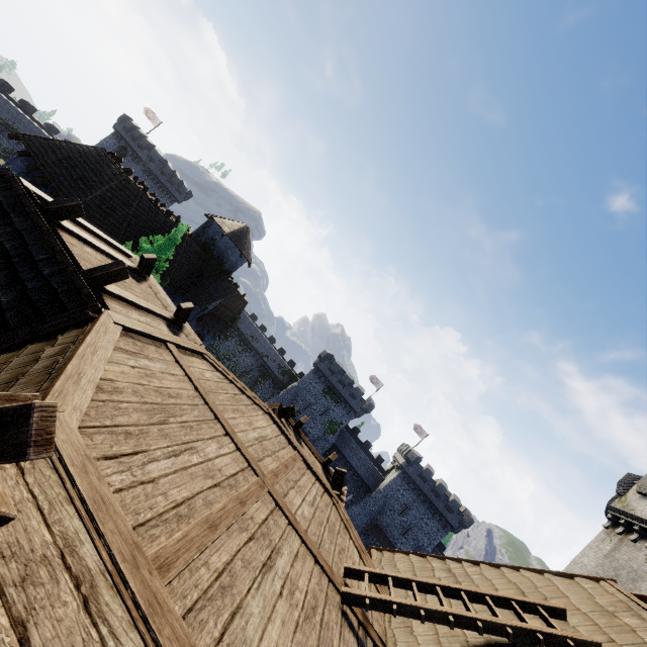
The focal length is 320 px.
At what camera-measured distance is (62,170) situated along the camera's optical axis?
18.6 metres

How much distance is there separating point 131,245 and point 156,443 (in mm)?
22642

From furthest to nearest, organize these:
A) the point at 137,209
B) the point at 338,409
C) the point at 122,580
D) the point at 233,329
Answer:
the point at 233,329 > the point at 338,409 > the point at 137,209 > the point at 122,580

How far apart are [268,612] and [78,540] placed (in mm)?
1904

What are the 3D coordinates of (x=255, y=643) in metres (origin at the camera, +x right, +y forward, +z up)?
(-0.54, 2.54, -2.51)

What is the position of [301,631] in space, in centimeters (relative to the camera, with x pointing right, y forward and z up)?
(-21, 312, -297)

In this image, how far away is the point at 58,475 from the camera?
83.4 inches

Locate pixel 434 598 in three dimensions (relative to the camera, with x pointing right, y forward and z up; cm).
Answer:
(185, 540, -460)

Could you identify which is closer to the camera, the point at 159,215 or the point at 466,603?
the point at 466,603

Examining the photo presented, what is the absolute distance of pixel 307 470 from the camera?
730 cm

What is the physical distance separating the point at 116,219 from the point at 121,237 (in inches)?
44.3

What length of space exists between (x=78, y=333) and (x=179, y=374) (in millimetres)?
1591

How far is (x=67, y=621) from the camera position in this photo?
1.61 metres

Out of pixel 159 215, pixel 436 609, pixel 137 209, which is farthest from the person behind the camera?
pixel 159 215

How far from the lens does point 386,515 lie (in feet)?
150

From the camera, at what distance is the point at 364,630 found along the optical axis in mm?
4172

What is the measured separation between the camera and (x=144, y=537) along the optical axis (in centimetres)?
238

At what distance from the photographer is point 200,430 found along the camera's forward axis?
434 centimetres

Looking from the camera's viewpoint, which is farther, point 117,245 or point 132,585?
point 117,245

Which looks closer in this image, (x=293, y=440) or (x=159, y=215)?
(x=293, y=440)

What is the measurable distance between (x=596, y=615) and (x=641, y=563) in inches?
950

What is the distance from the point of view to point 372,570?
476 centimetres

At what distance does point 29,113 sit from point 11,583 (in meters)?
64.5
